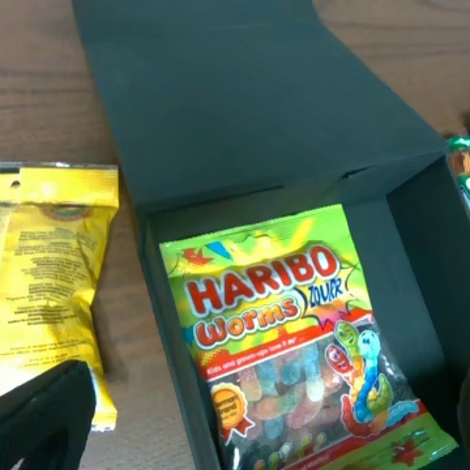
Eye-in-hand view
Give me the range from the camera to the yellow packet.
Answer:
23.8 centimeters
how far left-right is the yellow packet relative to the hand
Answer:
Left by 14.9 centimeters
